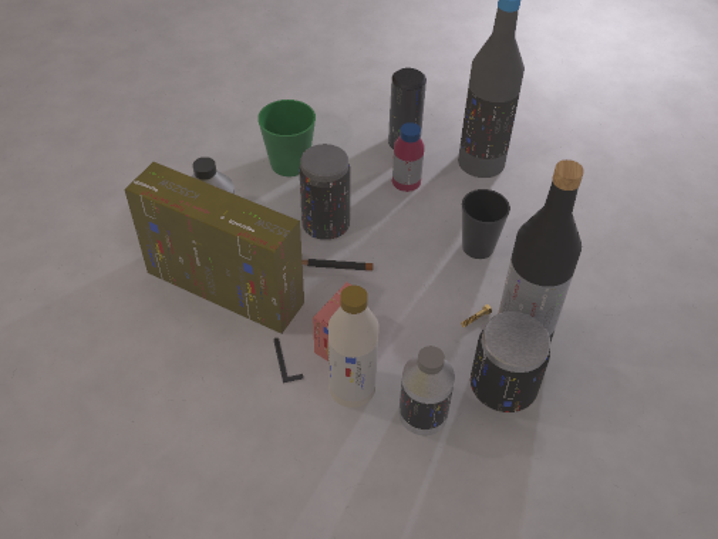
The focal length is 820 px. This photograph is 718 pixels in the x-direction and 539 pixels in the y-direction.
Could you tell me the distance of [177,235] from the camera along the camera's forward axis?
1035 mm

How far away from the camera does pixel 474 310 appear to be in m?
1.111

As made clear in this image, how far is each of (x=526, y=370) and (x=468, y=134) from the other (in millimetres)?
436

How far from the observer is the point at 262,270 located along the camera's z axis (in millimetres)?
996

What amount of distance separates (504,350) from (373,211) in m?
0.368

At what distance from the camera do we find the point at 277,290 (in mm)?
1011

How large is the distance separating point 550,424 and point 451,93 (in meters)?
0.653

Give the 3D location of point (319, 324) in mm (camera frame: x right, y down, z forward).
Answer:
(-49, 68, 1006)

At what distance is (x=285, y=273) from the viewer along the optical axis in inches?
39.80

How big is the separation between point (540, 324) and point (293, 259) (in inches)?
12.30

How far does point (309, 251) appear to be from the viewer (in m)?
1.176

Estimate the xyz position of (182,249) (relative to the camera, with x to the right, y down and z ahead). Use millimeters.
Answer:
(-227, -26, 1053)

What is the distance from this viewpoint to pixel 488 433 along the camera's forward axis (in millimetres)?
993

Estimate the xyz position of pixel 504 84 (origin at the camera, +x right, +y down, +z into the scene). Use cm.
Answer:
(20.5, -26.1, 114.1)

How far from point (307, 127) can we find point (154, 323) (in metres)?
0.390

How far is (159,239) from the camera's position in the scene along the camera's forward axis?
1.063m

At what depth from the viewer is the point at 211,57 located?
1.471 meters
